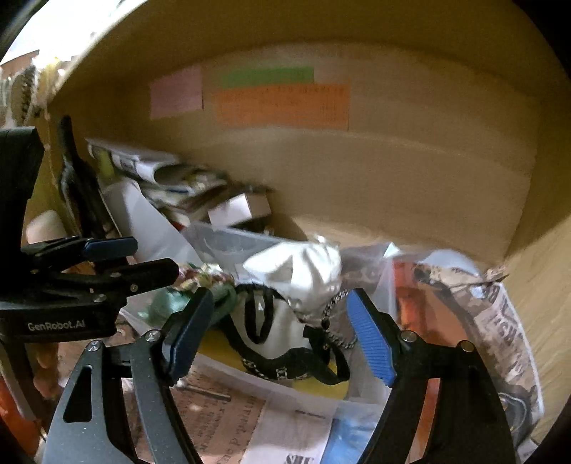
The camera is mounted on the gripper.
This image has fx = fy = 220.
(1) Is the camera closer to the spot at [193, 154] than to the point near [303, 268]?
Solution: no
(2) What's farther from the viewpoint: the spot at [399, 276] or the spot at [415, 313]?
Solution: the spot at [399, 276]
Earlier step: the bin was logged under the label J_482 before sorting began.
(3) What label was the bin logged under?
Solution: The bin was logged under the label J_482.
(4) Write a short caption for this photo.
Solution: A black gripper is held over an open bin of mixed, crumpled items on a cluttered table.
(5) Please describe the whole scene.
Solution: An open, pale bin sits on a table with a patchwork of colours and patterns, and it holds crumpled white and green items along with something that has black straps. More clutter, including a small white box, is piled behind the bin on the left. A plain tan surface rises at the back, and dark gripper parts reach in from the left and bottom.
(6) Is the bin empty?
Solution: No, it has items in it.
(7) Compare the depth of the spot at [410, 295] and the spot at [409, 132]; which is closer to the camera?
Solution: the spot at [409, 132]
